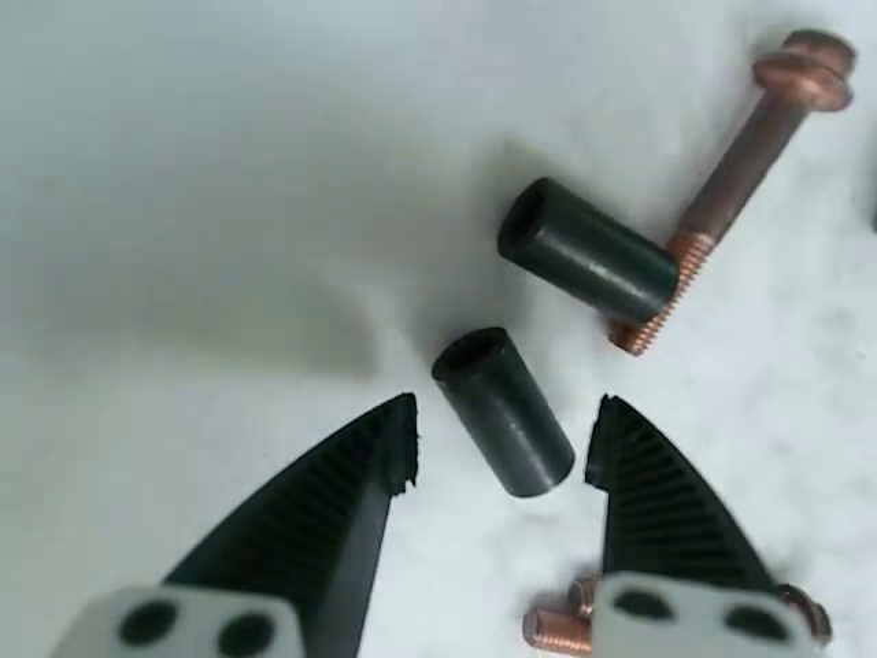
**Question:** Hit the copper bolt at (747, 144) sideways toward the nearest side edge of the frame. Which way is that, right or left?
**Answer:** right

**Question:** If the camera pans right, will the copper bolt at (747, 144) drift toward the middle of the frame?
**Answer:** yes

